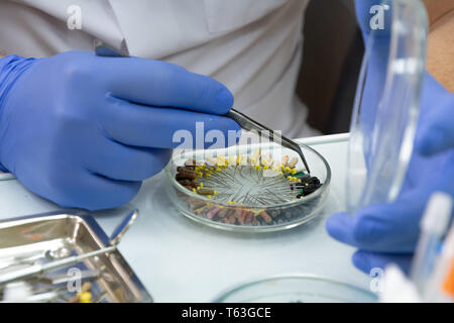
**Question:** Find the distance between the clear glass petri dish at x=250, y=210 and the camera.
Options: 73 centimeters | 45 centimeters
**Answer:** 45 centimeters

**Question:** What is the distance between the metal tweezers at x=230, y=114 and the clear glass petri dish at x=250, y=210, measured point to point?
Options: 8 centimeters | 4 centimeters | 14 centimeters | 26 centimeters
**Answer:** 8 centimeters

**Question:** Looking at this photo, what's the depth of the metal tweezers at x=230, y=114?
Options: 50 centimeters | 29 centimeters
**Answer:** 50 centimeters

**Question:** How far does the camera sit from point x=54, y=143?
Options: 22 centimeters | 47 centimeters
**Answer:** 47 centimeters

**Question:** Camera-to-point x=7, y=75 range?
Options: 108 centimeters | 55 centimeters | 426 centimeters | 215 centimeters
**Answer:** 55 centimeters

